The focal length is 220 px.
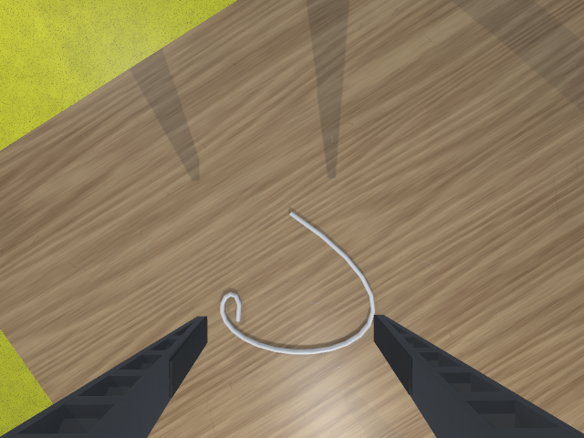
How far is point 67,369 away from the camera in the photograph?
8.27 inches

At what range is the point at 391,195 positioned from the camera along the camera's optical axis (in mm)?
210

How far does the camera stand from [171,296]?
209 millimetres

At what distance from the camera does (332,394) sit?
21.6 cm

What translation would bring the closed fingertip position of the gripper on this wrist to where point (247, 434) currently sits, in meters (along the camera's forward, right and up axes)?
(0.082, -0.043, -0.145)

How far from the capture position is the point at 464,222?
0.212 m

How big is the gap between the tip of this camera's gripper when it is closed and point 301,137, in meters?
0.161

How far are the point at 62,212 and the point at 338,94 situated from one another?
0.279 meters

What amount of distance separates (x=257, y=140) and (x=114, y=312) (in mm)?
212

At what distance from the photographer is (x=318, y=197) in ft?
0.685

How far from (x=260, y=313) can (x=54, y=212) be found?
214mm

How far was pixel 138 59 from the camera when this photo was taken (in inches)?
30.87

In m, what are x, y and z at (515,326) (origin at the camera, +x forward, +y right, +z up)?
(0.217, 0.219, -0.105)

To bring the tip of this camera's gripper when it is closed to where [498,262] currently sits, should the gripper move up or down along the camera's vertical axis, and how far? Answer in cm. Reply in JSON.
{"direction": "up", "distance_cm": 2.4}

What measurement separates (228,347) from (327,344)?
0.095 metres

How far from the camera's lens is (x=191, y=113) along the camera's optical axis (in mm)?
204

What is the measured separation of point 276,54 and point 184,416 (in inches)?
13.97

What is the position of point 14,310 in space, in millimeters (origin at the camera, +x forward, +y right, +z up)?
(207, -261, -86)

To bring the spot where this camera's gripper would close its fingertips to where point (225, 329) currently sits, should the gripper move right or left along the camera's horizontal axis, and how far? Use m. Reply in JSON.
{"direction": "left", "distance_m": 0.063}

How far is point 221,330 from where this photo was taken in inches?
8.32

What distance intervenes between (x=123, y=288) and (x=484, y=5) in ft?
1.412

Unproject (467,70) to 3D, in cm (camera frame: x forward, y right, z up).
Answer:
(20.7, 16.5, 13.9)
